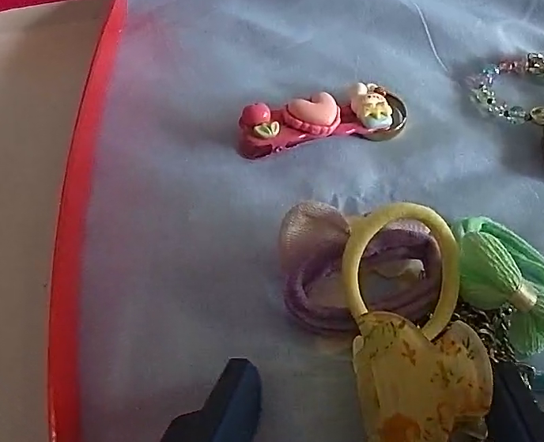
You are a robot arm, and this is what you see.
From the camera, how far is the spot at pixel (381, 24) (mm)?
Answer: roughly 216 millimeters
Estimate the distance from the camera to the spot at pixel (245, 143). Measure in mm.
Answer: roughly 174 millimeters
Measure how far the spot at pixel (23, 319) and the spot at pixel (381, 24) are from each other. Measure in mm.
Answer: roughly 195 millimeters
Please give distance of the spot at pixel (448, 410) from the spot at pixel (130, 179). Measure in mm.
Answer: roughly 125 millimeters
